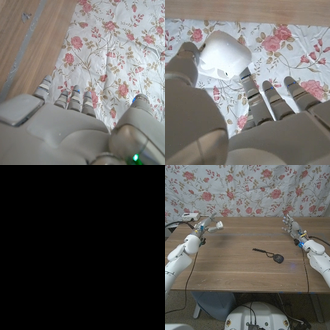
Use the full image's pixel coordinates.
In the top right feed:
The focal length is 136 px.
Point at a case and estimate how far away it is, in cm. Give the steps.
Pixel: (225, 57)
Edges: (203, 44), (241, 71)
Apparent size = √((241 - 203)² + (71 - 44)²) = 47 px
Real size ≈ 4.5 cm
Depth = focal length · real size / apparent size = 136 · 4.5 / 47 = 13.0 cm
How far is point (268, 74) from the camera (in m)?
0.475
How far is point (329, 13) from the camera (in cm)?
34.0
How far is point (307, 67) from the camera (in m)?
0.442
